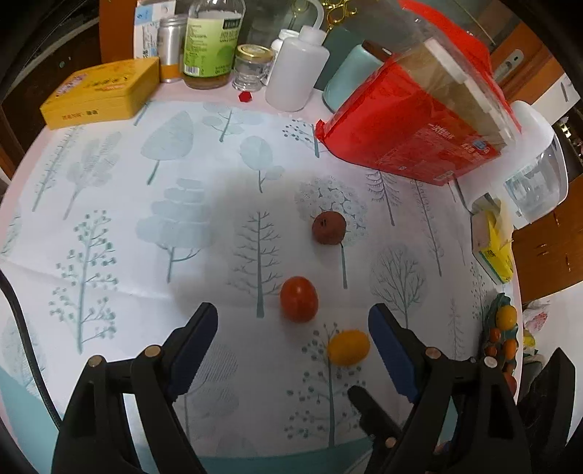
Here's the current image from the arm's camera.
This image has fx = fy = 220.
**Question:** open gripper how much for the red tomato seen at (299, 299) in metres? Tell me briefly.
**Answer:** About 0.030 m across.

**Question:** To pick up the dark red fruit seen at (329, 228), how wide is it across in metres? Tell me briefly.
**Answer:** Best guess: 0.032 m.

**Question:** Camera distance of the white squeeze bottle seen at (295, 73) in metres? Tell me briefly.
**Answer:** Approximately 0.219 m.

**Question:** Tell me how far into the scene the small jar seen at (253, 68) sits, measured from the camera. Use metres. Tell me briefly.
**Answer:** That's 0.235 m.

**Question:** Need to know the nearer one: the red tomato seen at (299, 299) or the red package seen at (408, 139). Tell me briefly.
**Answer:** The red tomato is nearer.

